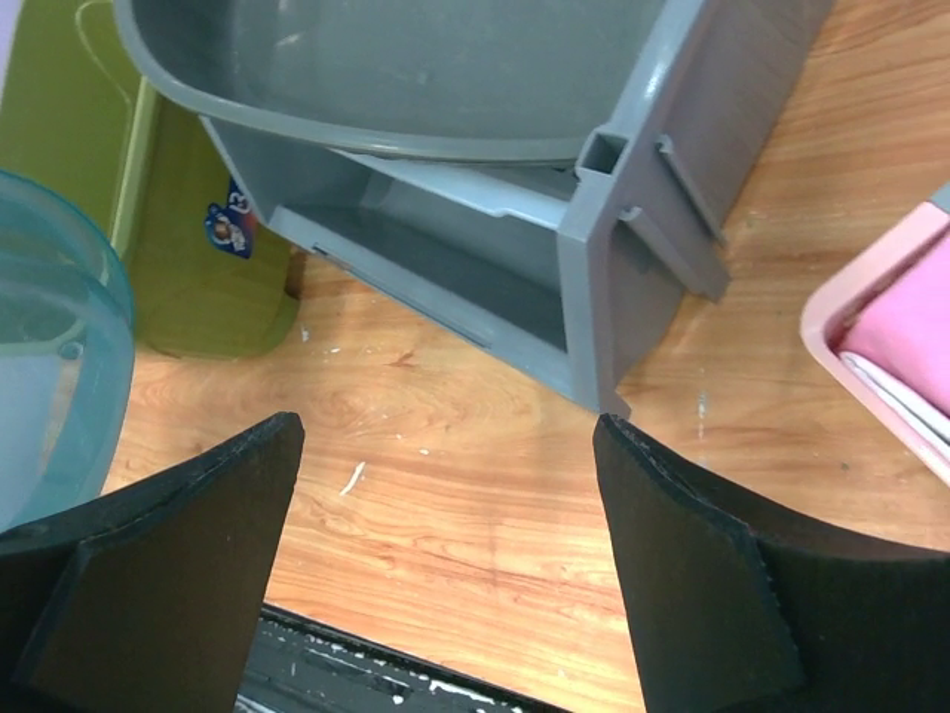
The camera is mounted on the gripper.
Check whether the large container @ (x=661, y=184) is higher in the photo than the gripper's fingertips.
Yes
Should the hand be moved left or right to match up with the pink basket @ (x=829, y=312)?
Right
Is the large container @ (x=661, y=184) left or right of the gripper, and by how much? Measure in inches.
Right 2.9 inches
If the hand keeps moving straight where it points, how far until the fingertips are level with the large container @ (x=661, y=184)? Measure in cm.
9.7 centimetres
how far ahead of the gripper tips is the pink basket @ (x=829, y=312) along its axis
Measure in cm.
7.0 centimetres
